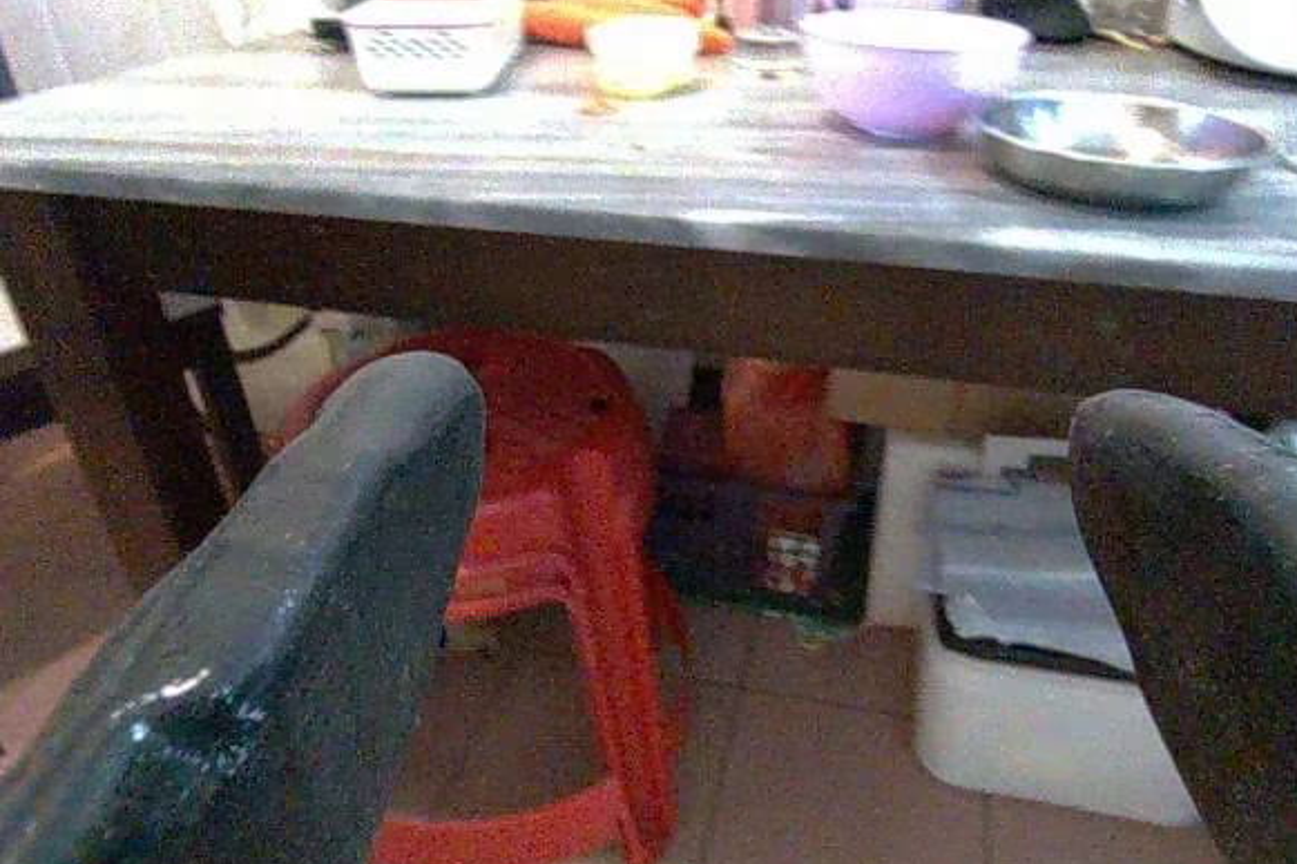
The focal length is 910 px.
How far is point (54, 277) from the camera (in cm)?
59.0
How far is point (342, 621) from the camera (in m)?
0.064
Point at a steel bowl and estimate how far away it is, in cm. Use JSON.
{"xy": [1132, 132], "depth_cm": 54.0}
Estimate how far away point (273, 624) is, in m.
0.058
